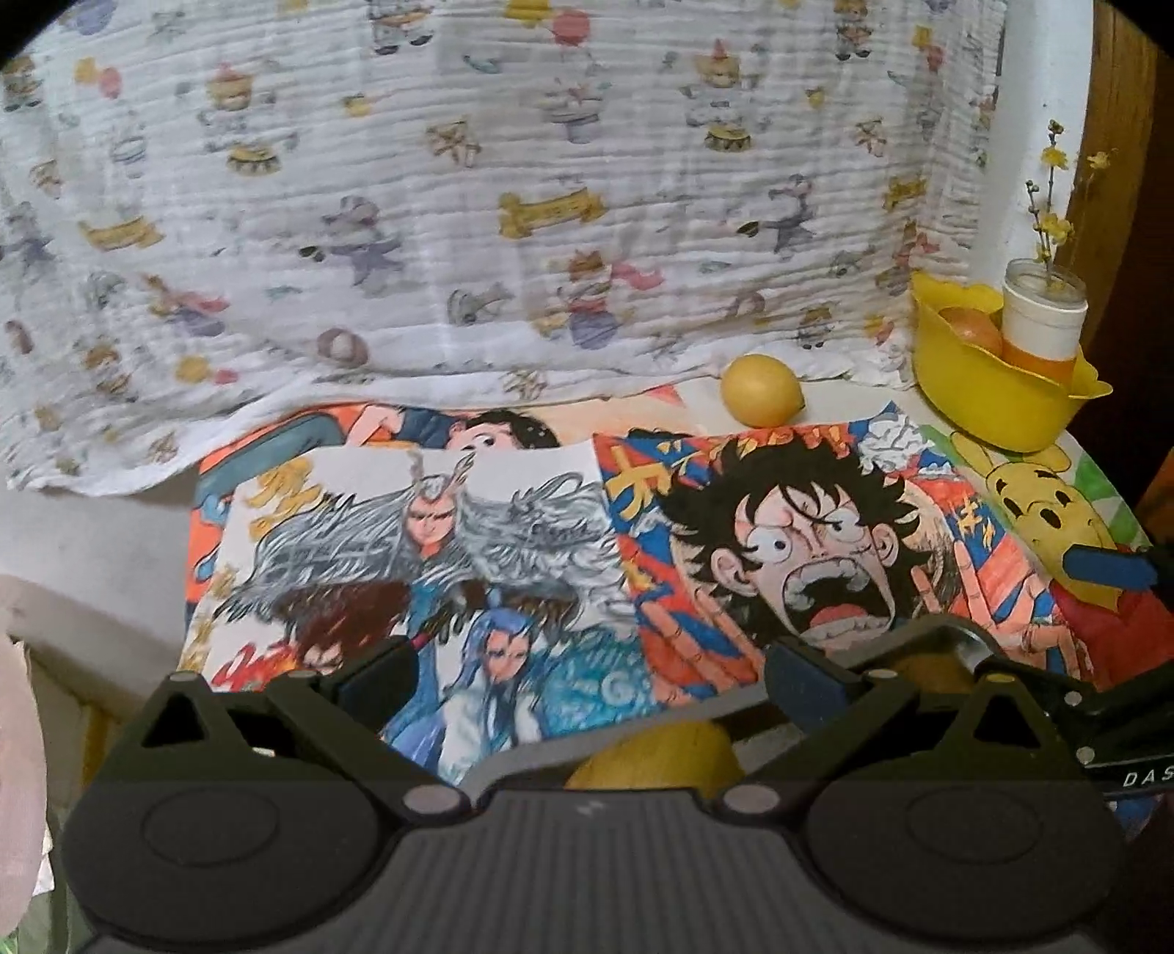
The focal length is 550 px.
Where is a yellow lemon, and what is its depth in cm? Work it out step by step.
Location: (760, 389)
Edge pixels: (743, 356), (778, 426)
Apparent size = sqrt((778 - 743)^2 + (426 - 356)^2) = 78 px
Real size: about 5.8 cm
Distance from the camera = focal length * real size / apparent size = 550 * 5.8 / 78 = 40.9 cm
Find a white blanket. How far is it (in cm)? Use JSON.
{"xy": [263, 210], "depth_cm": 26.4}
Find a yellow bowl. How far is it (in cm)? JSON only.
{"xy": [1012, 409], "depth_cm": 34.7}
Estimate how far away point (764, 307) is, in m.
0.414
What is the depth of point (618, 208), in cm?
32.9
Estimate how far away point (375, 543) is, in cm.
30.6
